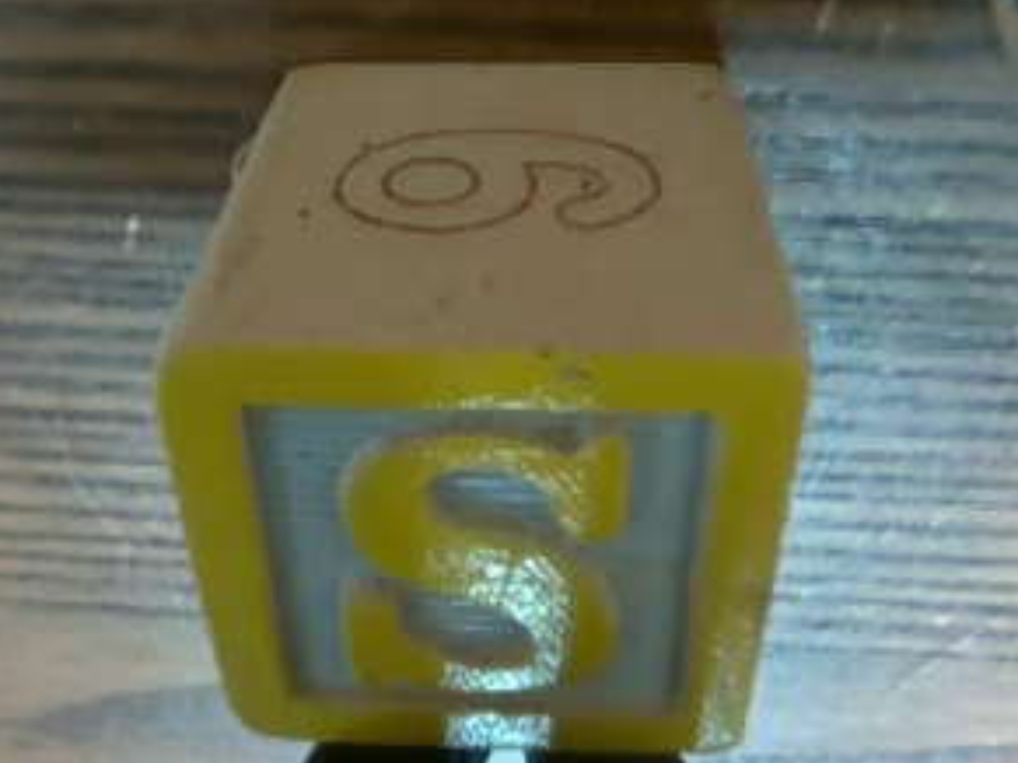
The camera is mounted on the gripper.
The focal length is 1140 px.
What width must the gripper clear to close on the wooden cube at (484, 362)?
Something like 3.2 cm.

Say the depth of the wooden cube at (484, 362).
Maybe 5.5 cm.

